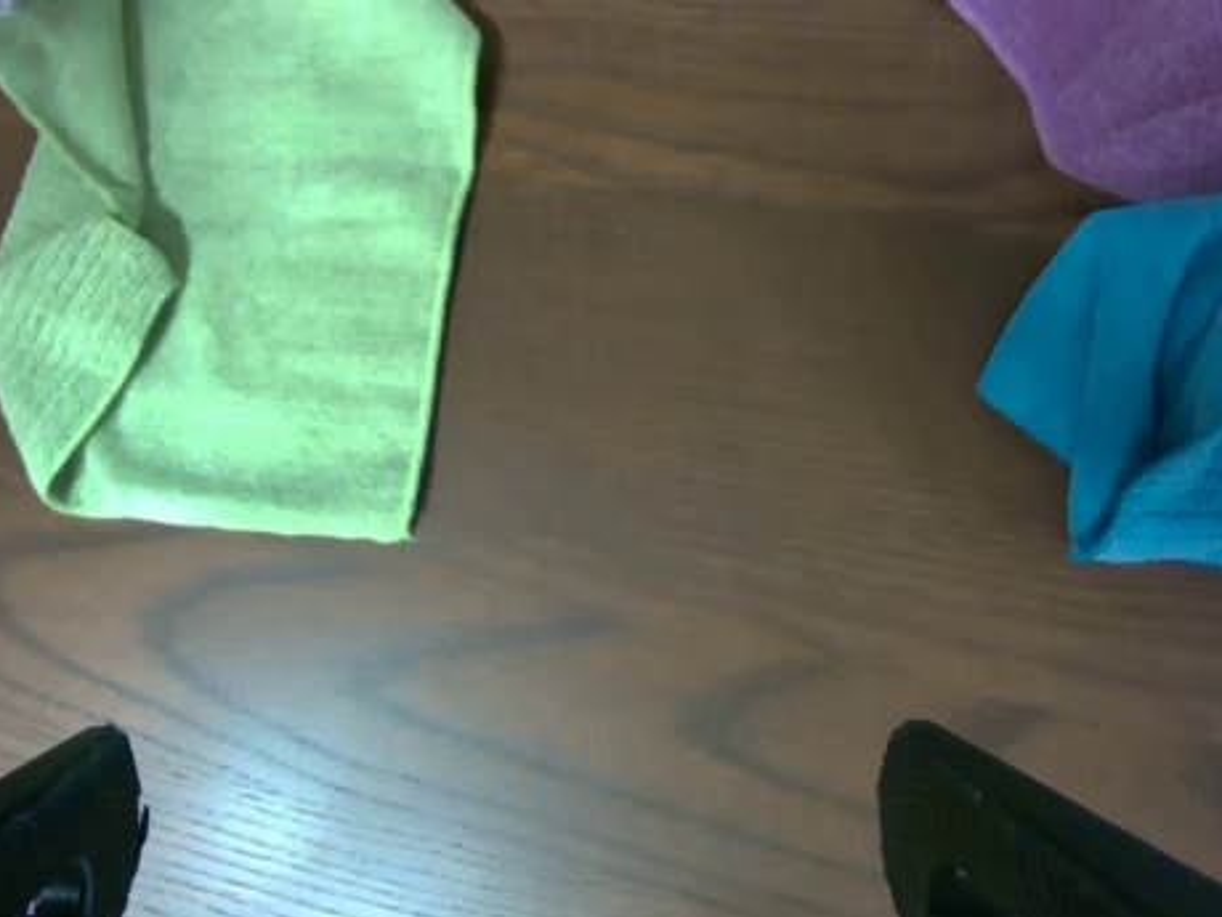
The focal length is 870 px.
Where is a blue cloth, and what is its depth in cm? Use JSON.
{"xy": [1170, 370], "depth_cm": 28.3}
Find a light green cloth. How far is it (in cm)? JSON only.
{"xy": [205, 304], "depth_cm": 39.6}
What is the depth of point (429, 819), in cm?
34.5
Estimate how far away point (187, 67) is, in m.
0.419
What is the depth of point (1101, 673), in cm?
31.0
